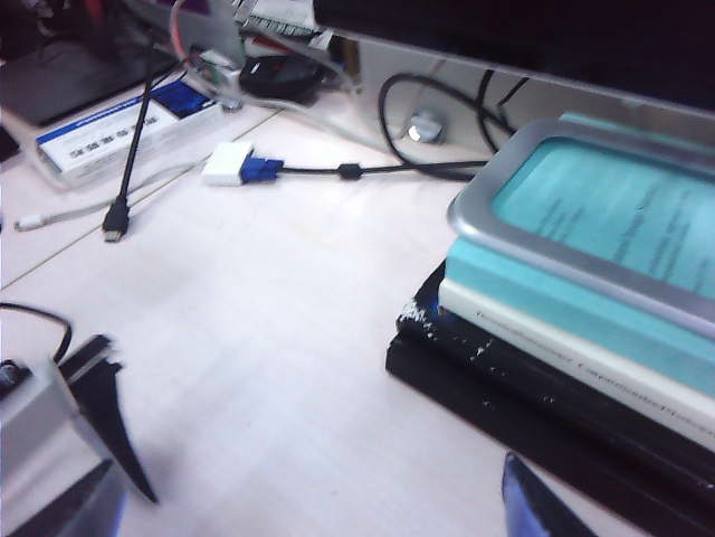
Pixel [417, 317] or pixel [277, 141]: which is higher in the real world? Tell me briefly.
The one that's higher is pixel [417, 317].
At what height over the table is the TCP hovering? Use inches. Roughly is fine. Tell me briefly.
The tool tip's height over the table is 8 inches.
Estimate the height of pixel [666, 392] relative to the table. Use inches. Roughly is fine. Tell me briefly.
Relative to the table, the height of pixel [666, 392] is 3 inches.
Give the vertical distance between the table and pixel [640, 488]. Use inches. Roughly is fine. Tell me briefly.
Relative to the table, the height of pixel [640, 488] is 1 inch.
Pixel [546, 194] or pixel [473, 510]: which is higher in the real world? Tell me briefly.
The one that's higher is pixel [546, 194].
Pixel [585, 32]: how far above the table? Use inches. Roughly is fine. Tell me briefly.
Relative to the table, the height of pixel [585, 32] is 8 inches.
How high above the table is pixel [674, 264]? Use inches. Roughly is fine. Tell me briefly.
Measured up from the table, pixel [674, 264] is at 4 inches.
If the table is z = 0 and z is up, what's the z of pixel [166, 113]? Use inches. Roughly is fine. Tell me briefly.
Measured up from the table, pixel [166, 113] is at 1 inch.
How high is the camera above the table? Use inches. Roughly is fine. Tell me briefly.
The lens's height over the table is 12 inches.
